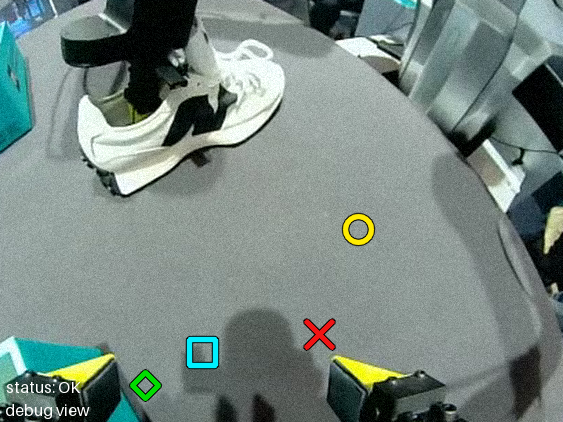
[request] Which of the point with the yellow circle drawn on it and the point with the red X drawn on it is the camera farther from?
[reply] the point with the yellow circle drawn on it
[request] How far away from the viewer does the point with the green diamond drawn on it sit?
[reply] 227 millimetres
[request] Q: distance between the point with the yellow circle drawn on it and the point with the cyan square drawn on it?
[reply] 225 millimetres
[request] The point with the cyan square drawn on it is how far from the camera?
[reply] 254 millimetres
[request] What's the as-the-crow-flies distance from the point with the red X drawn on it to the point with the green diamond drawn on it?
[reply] 187 millimetres
